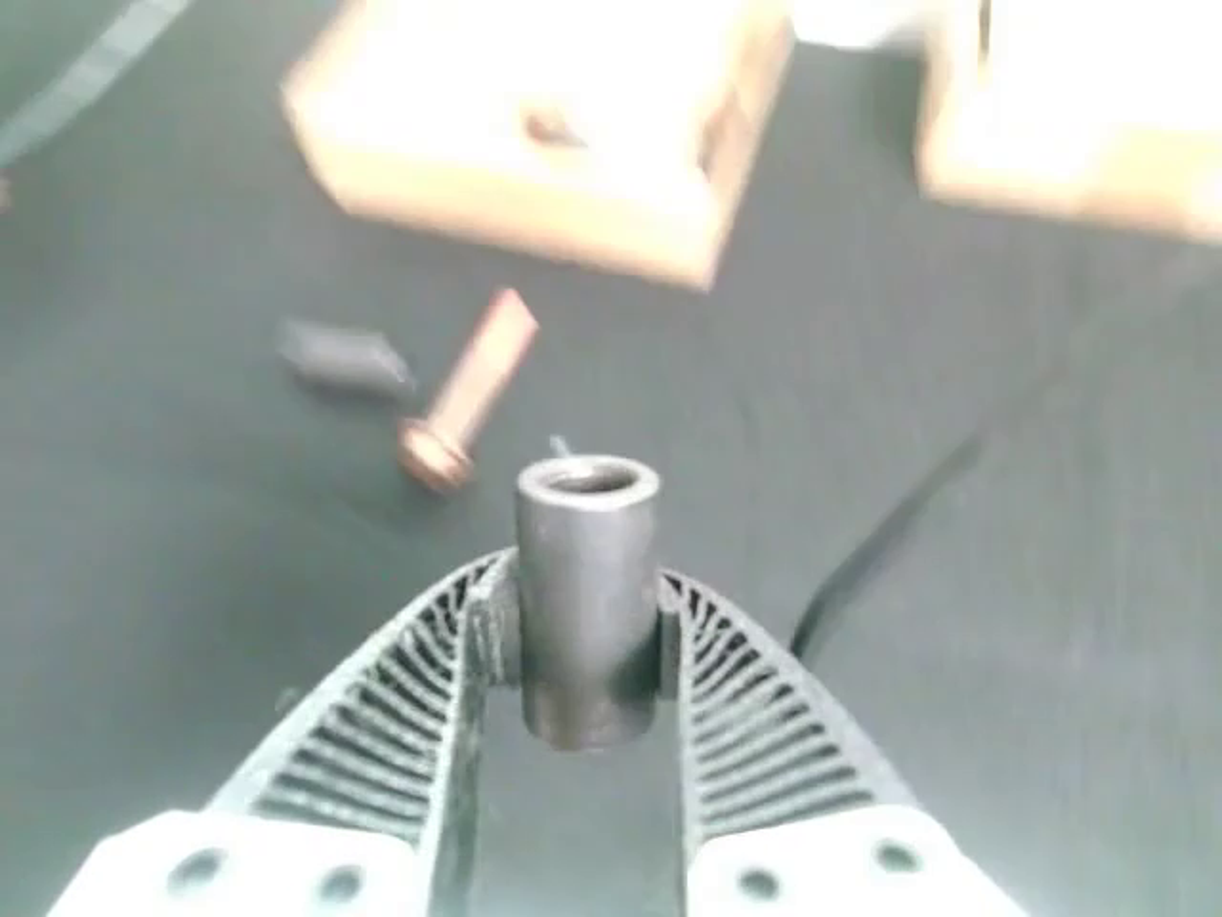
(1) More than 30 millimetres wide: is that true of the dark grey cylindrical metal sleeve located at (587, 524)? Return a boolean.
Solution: False
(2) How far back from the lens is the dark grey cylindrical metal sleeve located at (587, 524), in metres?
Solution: Estimated at 0.105 metres.
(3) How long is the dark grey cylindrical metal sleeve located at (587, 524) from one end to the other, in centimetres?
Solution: close to 3.9 centimetres
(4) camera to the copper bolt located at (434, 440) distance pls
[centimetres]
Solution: I'd estimate 28.3 centimetres.
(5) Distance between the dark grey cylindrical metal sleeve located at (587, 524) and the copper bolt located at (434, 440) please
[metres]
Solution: I'd say 0.189 metres.
